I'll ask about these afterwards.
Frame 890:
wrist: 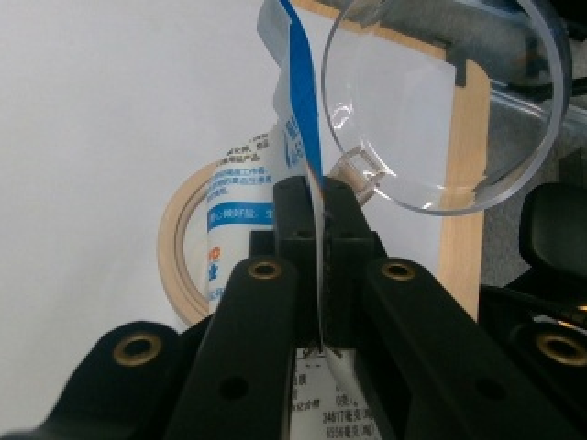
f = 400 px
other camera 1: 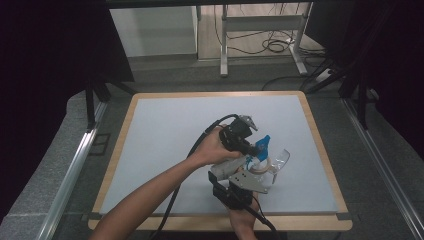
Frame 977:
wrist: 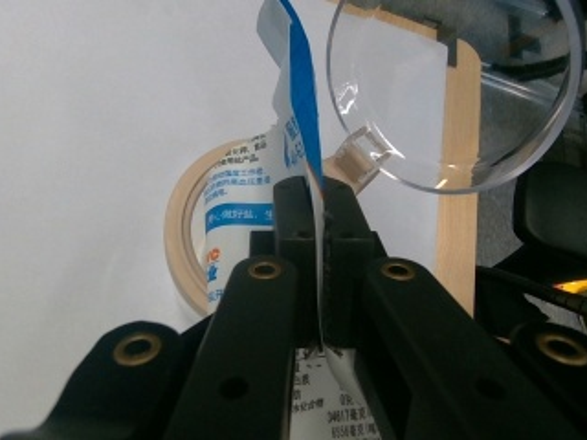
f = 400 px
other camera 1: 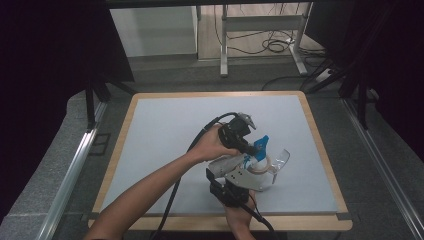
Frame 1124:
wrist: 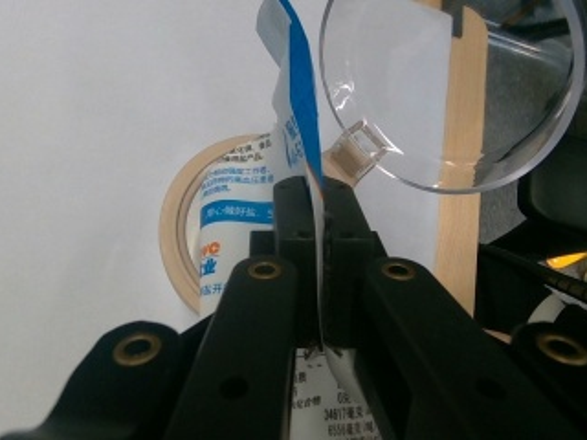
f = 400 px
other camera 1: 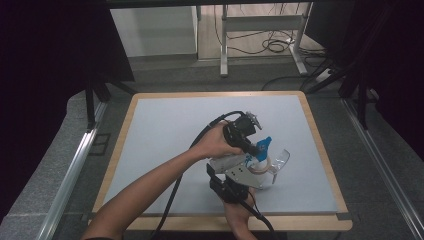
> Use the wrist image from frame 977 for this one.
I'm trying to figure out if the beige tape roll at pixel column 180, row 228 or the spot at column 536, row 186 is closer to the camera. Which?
The beige tape roll at pixel column 180, row 228.
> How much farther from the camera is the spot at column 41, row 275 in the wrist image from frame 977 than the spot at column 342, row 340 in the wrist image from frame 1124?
4.9 inches.
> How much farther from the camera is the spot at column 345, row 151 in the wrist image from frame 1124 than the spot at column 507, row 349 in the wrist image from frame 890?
3.8 inches.
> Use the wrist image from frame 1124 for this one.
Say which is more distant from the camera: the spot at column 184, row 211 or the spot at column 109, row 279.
The spot at column 109, row 279.
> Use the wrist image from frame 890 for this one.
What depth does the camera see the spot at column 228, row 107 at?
11.2 inches.
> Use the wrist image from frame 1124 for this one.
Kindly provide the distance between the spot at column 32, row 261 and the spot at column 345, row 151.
7.2 inches.
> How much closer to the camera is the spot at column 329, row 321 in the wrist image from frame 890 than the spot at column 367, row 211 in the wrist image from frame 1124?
7.1 inches.
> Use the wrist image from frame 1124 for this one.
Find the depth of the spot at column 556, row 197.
13.6 inches.
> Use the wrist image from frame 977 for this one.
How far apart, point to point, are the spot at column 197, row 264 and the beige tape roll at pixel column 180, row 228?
0.6 inches.
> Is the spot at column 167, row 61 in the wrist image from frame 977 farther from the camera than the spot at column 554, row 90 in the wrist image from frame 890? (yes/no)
Yes.
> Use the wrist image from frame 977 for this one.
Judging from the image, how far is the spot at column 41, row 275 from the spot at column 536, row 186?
15.3 inches.
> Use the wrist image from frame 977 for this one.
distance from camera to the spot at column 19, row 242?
8.5 inches.
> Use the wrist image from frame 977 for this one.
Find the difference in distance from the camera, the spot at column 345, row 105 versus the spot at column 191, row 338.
3.2 inches.
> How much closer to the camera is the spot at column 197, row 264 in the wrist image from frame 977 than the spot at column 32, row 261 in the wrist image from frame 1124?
2.8 inches.
